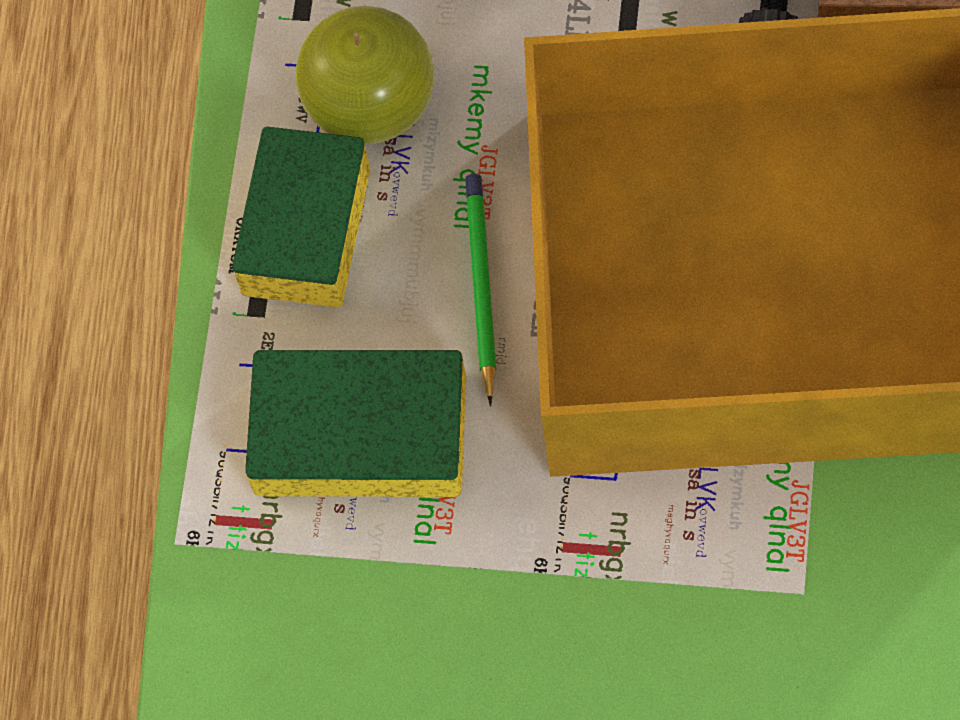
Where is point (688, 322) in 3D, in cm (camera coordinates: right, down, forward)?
(11.5, -2.1, 180.4)

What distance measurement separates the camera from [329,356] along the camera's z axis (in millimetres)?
1780

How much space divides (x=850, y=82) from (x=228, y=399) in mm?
393

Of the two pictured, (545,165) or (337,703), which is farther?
(545,165)

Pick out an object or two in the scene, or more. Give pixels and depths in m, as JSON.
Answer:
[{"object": "pen", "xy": [481, 281], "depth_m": 1.817}]

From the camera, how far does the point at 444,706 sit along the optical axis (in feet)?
5.672

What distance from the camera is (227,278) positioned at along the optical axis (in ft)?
6.036

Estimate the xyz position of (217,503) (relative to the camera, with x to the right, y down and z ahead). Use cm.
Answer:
(-14.4, 7.9, 178.5)

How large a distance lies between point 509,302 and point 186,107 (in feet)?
3.229

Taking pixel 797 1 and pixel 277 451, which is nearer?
pixel 277 451

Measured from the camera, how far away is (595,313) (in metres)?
1.810

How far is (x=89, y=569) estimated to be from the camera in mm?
2588

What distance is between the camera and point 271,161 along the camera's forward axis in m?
1.826

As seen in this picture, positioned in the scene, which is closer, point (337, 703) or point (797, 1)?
point (337, 703)

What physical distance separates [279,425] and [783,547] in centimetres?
28.0

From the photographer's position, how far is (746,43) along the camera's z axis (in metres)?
1.795

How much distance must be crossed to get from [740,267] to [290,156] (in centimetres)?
25.9

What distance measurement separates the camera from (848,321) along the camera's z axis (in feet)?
5.895
